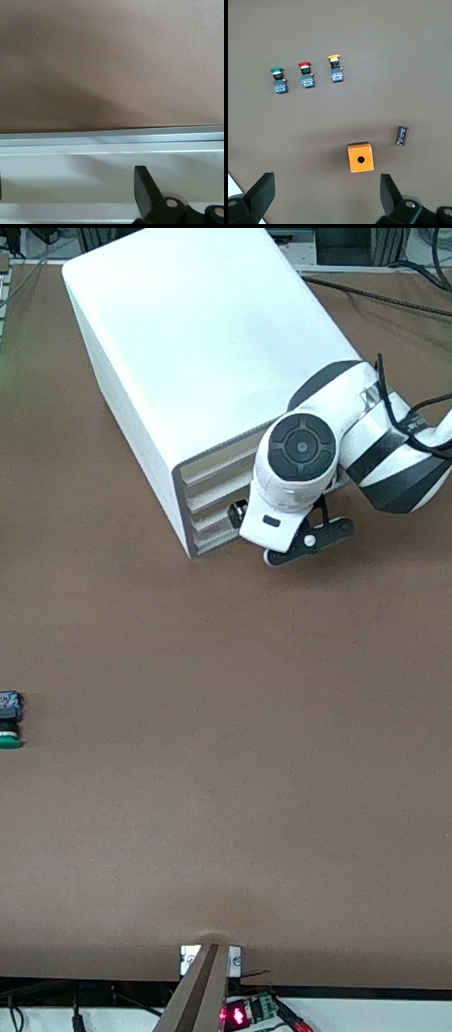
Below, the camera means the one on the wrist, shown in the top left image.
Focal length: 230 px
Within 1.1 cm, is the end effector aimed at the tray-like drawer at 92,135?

No.

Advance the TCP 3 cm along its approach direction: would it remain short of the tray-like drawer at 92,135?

Yes.

